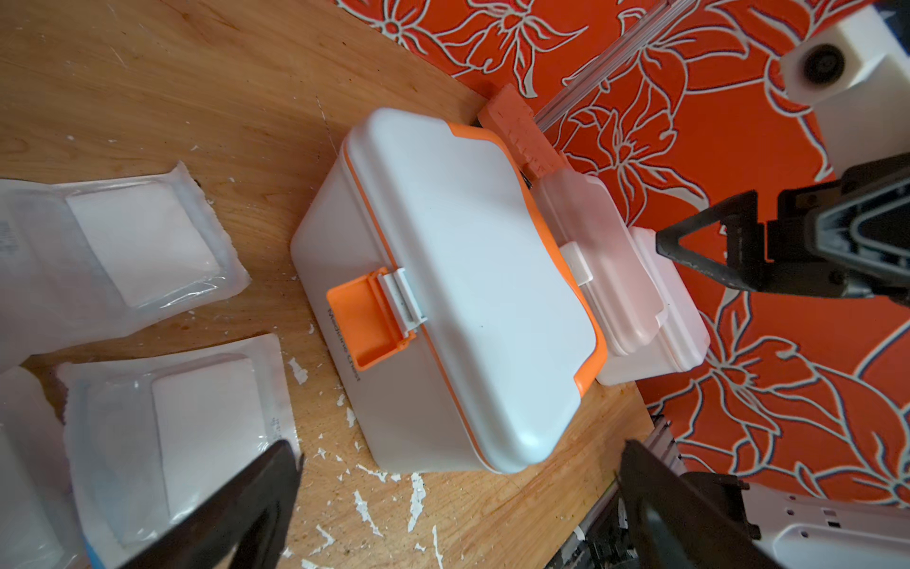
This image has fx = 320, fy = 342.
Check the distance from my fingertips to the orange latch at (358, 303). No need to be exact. Something like 11 cm.
